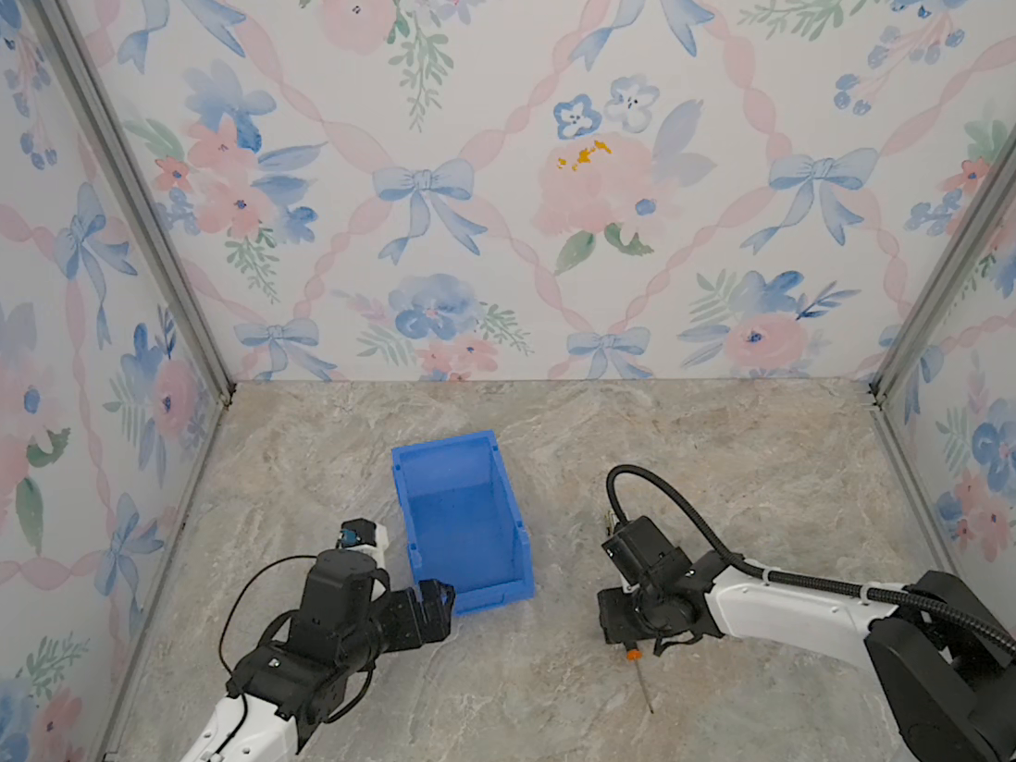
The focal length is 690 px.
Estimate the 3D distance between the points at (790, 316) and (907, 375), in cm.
24.4
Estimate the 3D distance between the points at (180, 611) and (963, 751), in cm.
91.4
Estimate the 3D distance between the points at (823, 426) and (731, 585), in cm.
64.3
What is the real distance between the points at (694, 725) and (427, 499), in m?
0.488
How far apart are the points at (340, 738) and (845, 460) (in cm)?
86.8
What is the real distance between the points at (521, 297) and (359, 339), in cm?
29.1
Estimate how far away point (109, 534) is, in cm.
92.7
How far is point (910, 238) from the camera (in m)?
1.029
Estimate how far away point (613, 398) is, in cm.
121.0
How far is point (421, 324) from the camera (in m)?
1.160
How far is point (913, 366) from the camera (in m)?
1.179
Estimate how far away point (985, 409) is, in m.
1.005
